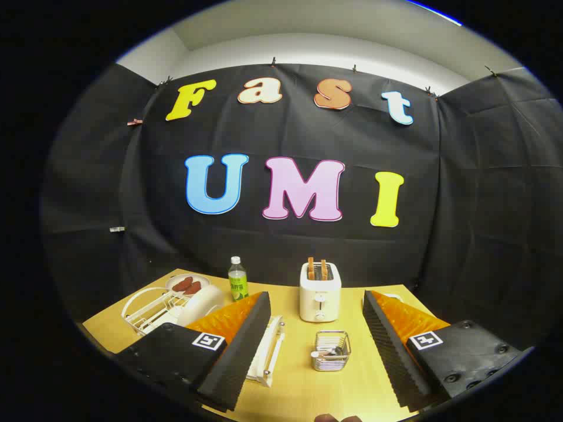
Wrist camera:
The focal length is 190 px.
> Checking: how far is the green-labelled bottle seen at (237, 279) from my camera right now? Reply in plain English.
I'd estimate 0.576 meters.
> Depth estimate for the white toaster seen at (320, 291), please. Reply in plain English.
I'd estimate 0.483 meters.
> Say the depth of the point at (274, 121). Reply in plain English.
Estimated at 0.833 meters.
> So how far away from us is the point at (421, 206) in this picture? Reply in plain English.
I'd estimate 0.829 meters.
> Say how far the white toaster seen at (320, 291) is from the point at (292, 196). Reply in plain English.
Just about 0.479 meters.
> If I drew a straight line from the point at (412, 282) to the green-labelled bottle seen at (237, 279), how long would it be? Reply in plain English.
My estimate is 0.968 meters.
> Distance of the point at (370, 82) from the lens? Reply in plain English.
The point at (370, 82) sits about 0.814 meters away.
